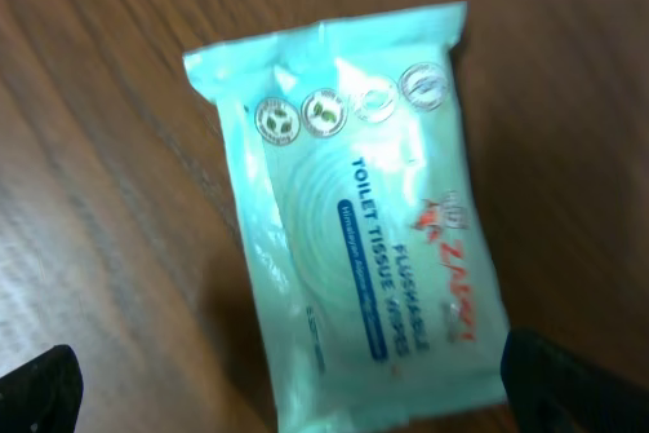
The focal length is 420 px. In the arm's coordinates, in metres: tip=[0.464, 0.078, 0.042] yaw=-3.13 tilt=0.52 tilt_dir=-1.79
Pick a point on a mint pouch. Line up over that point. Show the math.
Mint pouch: pixel (329, 92)
Where the gripper would land: (266, 342)
Error right in the picture ≈ 0.017 m
Error up in the picture ≈ 0.076 m
Picture right, in the arm's axes = (cos(yaw), sin(yaw)) = (cos(-3.13), sin(-3.13)) = (-1.000, -0.012)
Picture up, in the arm's axes = (-sin(yaw), cos(yaw)) = (0.012, -1.000)
Move = error right * picture right + error up * picture up = 0.017 * (-1.000, -0.012) + 0.076 * (0.012, -1.000) = (-0.016, -0.076) m
Target = tip + move = (0.464, 0.078) + (-0.016, -0.076) = (0.448, 0.002) m
Distance to move = sqrt((-0.016)^2 + (-0.076)^2) = 0.078 m
Lined up already (within 0.02 m)? 0.078 >= 0.02, so no
